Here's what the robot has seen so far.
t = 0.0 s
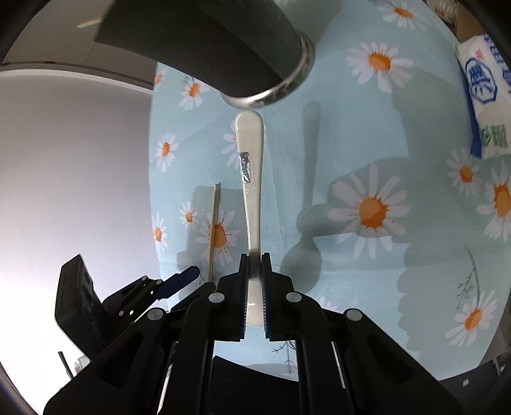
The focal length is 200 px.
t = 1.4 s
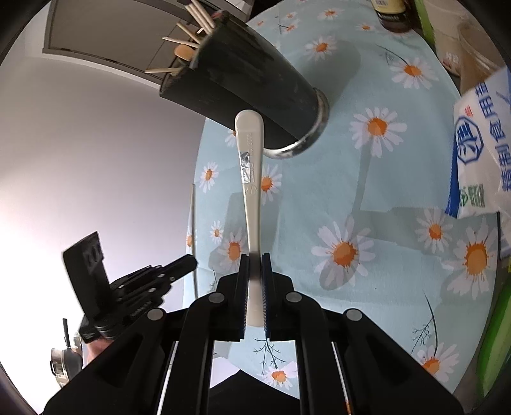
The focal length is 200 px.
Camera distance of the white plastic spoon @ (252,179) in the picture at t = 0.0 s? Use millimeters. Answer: The camera depth at the white plastic spoon @ (252,179) in the picture at t = 0.0 s is 110 mm.
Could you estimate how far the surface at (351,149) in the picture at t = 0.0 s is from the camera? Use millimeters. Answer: From the lens, the surface at (351,149) in the picture at t = 0.0 s is about 117 mm away.
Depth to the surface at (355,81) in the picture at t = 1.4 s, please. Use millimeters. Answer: From the lens, the surface at (355,81) in the picture at t = 1.4 s is about 176 mm away.
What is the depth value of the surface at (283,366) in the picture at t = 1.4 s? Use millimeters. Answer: The estimated depth of the surface at (283,366) in the picture at t = 1.4 s from the camera is 181 mm.
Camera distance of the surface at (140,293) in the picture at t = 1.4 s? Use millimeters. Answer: The surface at (140,293) in the picture at t = 1.4 s appears at a camera distance of 173 mm.
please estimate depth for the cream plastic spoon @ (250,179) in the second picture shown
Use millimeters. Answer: The z-distance from the camera to the cream plastic spoon @ (250,179) in the second picture shown is 119 mm.
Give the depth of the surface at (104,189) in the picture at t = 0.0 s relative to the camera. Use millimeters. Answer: The camera is separated from the surface at (104,189) in the picture at t = 0.0 s by 1019 mm.
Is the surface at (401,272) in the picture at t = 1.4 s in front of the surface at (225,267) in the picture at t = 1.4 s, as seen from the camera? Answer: Yes.
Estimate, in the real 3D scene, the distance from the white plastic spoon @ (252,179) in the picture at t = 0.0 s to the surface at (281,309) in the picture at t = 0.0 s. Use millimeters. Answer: A string stretched from the white plastic spoon @ (252,179) in the picture at t = 0.0 s to the surface at (281,309) in the picture at t = 0.0 s would measure 70 mm.
